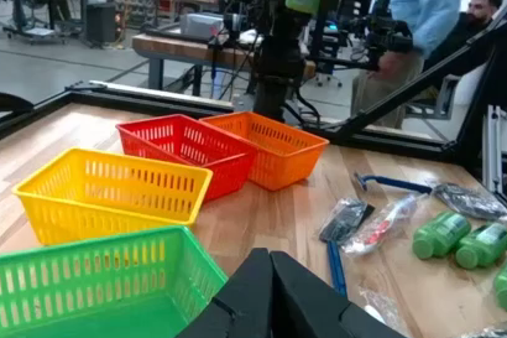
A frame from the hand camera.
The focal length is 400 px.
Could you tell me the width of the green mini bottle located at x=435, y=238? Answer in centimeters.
~3.9 cm
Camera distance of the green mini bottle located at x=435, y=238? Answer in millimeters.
~466 mm
